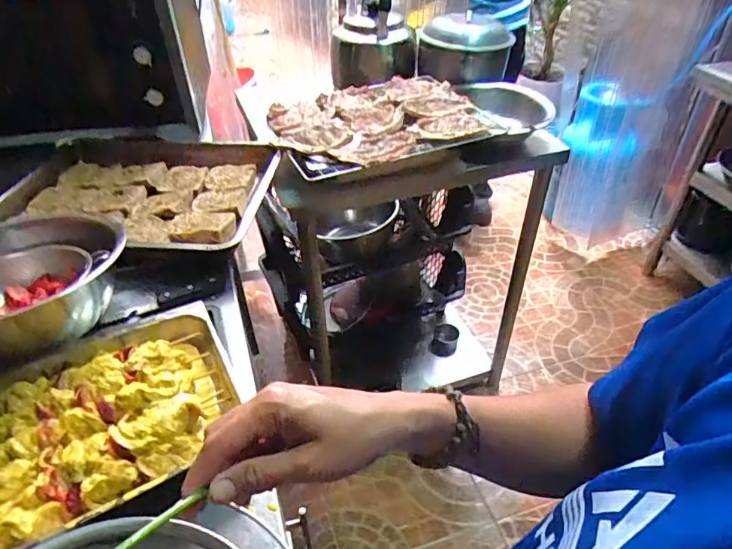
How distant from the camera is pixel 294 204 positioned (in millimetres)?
900

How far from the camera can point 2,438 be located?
1.710 feet

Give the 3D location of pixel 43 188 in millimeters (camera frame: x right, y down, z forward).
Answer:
(-542, -144, 867)

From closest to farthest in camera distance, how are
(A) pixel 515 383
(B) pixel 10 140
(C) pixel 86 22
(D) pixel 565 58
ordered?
(C) pixel 86 22
(B) pixel 10 140
(A) pixel 515 383
(D) pixel 565 58

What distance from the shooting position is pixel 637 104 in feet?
6.03

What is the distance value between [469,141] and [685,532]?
82.7 cm

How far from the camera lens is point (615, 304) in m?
1.85

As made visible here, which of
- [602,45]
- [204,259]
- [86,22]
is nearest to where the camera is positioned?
[204,259]

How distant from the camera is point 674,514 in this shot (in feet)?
0.64

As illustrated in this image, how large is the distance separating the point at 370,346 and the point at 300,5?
0.91 metres

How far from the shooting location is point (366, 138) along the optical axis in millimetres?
907

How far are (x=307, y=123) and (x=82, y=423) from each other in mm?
616

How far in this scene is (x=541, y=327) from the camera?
177.5 centimetres

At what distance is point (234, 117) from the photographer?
4.361ft

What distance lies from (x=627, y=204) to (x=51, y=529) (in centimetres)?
215.9

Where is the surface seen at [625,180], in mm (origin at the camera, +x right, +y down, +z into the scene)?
(1004, -360, 1998)

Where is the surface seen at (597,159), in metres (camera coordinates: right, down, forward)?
(0.870, -0.428, 1.940)

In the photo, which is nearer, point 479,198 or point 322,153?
point 322,153

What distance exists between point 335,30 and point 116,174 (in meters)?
0.56

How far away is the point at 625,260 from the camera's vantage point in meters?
2.04

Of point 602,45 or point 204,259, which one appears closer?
point 204,259

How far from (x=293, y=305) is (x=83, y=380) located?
2.692 ft

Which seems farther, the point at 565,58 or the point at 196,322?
the point at 565,58
